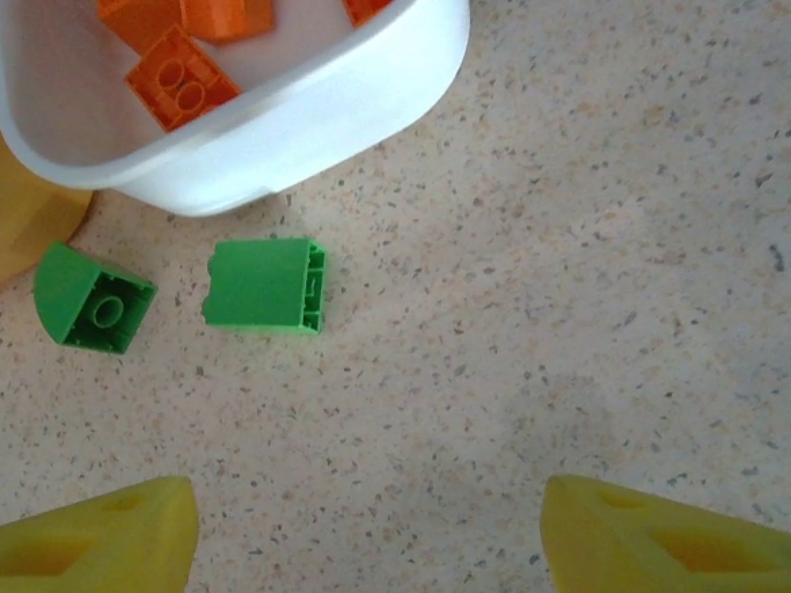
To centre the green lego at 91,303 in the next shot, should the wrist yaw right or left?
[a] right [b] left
[b] left
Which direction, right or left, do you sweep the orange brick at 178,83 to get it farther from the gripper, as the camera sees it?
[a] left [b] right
[a] left
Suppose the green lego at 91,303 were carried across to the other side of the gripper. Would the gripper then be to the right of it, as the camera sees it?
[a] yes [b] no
[b] no
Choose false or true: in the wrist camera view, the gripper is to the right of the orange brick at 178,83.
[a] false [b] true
[b] true
